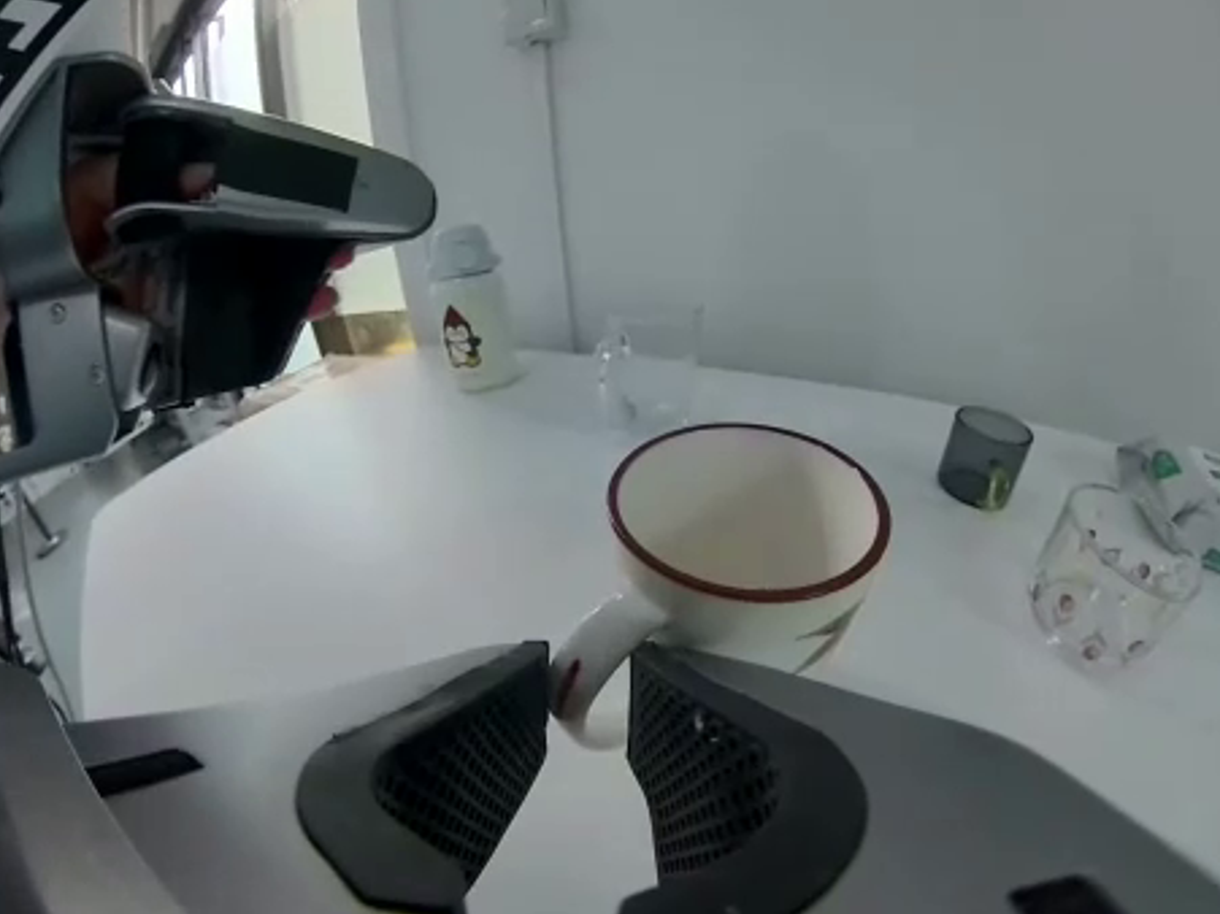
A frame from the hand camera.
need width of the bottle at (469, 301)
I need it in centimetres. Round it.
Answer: Just about 8 centimetres.
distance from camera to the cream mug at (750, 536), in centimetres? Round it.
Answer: Around 13 centimetres.
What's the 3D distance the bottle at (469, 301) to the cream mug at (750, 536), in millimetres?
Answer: Somewhere around 385 millimetres.
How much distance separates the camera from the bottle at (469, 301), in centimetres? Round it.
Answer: Roughly 42 centimetres.
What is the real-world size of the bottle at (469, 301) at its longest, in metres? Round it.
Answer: 0.18 metres, roughly.
